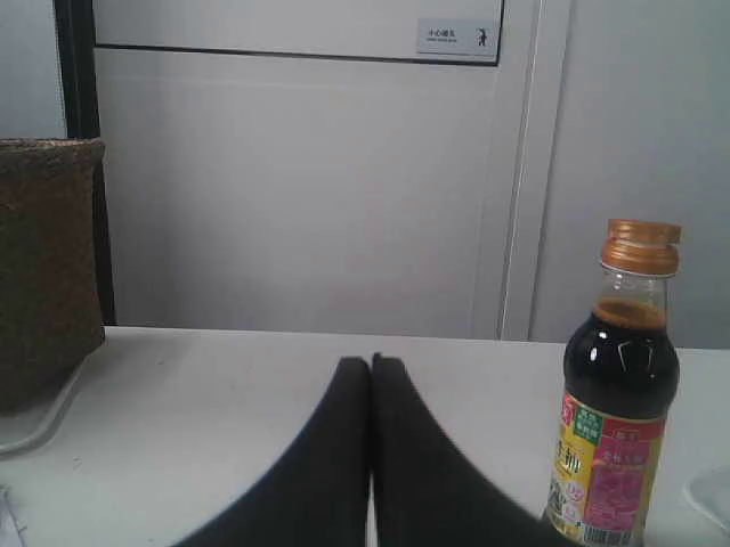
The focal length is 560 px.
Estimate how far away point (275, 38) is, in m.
1.052
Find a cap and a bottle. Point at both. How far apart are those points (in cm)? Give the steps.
Cap: pixel (640, 245), depth: about 31.7 cm
Bottle: pixel (619, 364), depth: about 32.5 cm
Difference across the image: about 6.8 cm
Depth difference = 32.5 - 31.7 = 0.8 cm
Total distance = sqrt(difference across the image^2 + depth difference^2) = sqrt(6.8^2 + 0.8^2) = 6.8 cm
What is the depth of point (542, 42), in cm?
103.3
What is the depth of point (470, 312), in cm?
116.7
